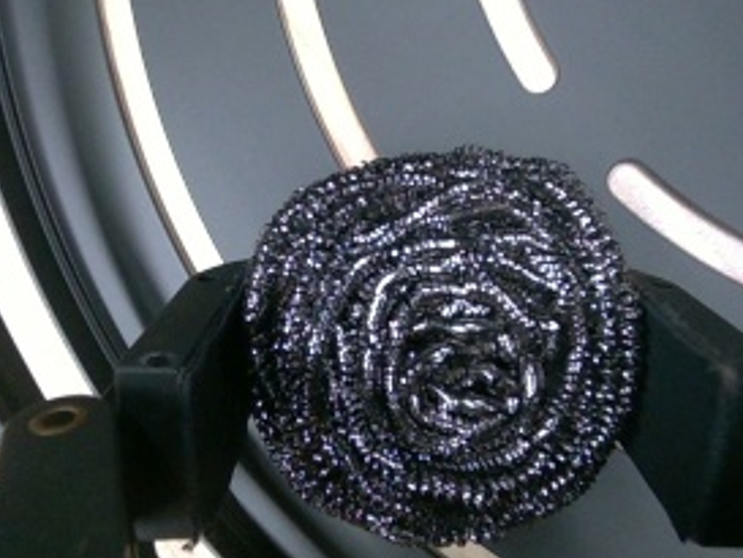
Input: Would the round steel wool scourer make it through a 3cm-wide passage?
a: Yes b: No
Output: b
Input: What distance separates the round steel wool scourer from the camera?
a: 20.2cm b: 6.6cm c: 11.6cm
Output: b
